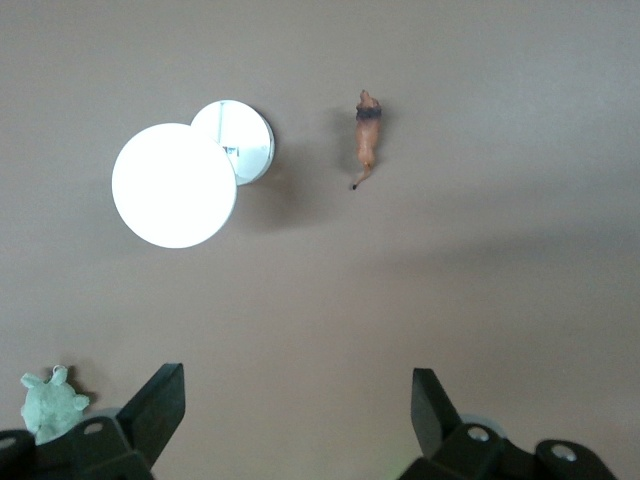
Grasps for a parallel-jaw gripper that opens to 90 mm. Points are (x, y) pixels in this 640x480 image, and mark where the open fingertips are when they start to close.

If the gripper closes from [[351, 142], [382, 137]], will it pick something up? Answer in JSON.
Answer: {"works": true}

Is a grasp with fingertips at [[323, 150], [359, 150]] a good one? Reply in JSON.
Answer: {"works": false, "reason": "finger_hits_object"}

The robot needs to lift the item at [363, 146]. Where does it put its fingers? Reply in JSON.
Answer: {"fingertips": [[348, 139], [385, 139]]}

